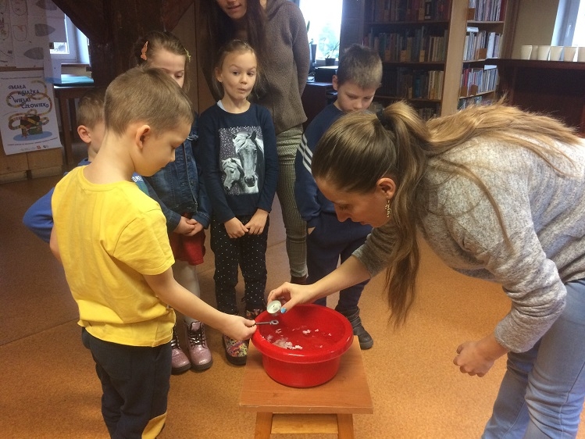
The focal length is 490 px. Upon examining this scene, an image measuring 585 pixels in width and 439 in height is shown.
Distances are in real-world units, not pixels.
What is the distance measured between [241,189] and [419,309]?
3.42 ft

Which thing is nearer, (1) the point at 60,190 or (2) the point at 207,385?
(1) the point at 60,190

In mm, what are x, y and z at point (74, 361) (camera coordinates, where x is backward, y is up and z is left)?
(-1856, -540, 830)

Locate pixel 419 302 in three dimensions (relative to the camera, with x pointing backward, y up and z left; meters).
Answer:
(-2.33, -0.40, -0.61)

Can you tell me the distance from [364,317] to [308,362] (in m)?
1.15

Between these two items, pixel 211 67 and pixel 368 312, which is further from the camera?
pixel 368 312

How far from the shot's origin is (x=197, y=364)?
1.82 meters

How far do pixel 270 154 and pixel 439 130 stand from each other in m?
0.93

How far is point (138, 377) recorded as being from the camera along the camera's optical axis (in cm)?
117

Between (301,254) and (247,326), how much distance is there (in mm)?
1083

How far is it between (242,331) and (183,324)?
3.35 ft

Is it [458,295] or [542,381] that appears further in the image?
[458,295]

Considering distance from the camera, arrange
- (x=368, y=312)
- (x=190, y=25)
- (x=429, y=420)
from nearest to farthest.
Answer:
(x=429, y=420) < (x=368, y=312) < (x=190, y=25)

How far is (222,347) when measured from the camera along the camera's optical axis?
6.46ft

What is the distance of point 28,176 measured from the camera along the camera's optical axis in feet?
13.5

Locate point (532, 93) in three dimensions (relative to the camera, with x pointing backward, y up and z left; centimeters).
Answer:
(-406, 105, -200)

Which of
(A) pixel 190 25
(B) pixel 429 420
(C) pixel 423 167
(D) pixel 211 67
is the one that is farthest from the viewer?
(A) pixel 190 25

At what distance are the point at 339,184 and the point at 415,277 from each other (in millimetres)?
319

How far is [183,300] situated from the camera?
1.11 m

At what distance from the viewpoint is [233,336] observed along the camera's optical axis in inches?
47.3

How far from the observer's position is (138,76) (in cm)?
103

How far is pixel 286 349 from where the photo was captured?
113 centimetres

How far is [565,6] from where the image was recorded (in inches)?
175
